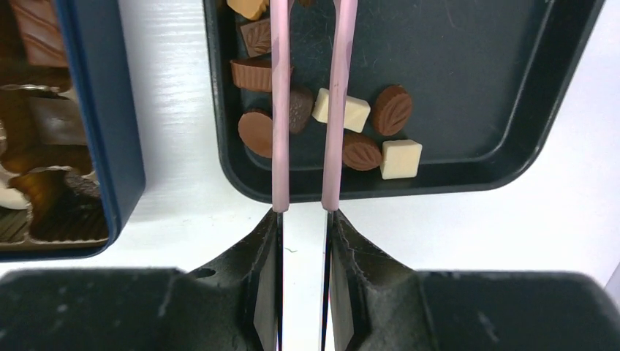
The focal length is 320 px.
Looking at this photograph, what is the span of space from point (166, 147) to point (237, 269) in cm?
16.7

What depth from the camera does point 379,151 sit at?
23.2cm

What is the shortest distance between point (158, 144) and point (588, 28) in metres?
0.29

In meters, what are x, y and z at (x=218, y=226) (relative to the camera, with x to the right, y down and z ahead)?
(-0.072, 0.040, 0.253)

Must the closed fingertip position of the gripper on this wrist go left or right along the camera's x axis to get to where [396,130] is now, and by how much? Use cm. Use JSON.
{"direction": "right", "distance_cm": 6.4}

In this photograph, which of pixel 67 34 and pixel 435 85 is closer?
pixel 67 34

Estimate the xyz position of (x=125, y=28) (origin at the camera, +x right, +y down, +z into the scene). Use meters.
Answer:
(-0.105, -0.085, 0.179)

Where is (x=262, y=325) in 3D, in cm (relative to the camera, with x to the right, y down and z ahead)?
(-1.1, 3.7, 7.9)

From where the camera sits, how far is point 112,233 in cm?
17.3

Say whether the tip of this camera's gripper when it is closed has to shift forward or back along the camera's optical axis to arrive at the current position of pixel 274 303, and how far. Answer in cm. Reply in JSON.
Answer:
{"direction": "back", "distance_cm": 4.7}

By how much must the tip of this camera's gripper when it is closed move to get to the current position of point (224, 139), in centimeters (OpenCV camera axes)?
(-5.0, -4.0, 4.6)

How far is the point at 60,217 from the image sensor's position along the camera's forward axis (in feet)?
0.63

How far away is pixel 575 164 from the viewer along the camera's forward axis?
0.943ft

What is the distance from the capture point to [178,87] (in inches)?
7.84

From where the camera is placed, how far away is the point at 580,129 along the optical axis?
0.886 feet

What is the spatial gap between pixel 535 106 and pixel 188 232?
284 millimetres

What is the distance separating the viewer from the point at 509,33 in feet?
0.72

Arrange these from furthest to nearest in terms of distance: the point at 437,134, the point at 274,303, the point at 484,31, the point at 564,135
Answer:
1. the point at 564,135
2. the point at 437,134
3. the point at 484,31
4. the point at 274,303

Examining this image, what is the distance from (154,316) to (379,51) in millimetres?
212

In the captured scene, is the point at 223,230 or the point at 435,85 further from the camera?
the point at 223,230

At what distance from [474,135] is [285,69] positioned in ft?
0.66

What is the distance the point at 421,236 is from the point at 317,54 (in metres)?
0.19

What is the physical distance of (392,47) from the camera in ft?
0.69

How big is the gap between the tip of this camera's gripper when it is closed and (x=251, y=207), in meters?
0.11

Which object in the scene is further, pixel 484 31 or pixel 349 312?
pixel 484 31

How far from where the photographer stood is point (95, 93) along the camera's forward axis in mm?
146

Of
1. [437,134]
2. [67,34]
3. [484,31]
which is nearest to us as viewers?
[67,34]
